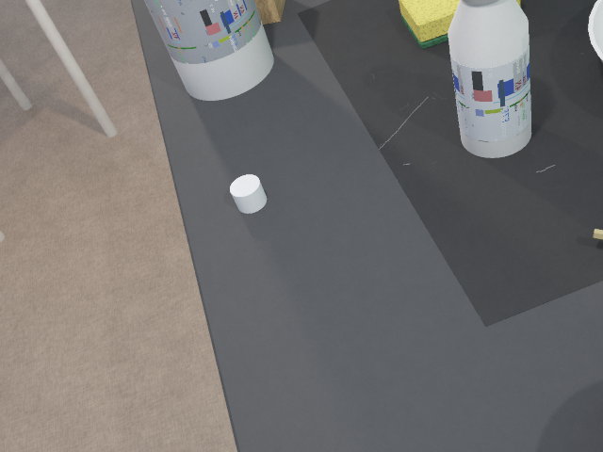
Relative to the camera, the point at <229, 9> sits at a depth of 56.0 centimeters.
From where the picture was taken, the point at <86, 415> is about 116.4 centimeters away.
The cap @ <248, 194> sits 48.8 centimeters from the camera.
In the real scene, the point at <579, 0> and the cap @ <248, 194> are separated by 32.8 centimeters, point to point.
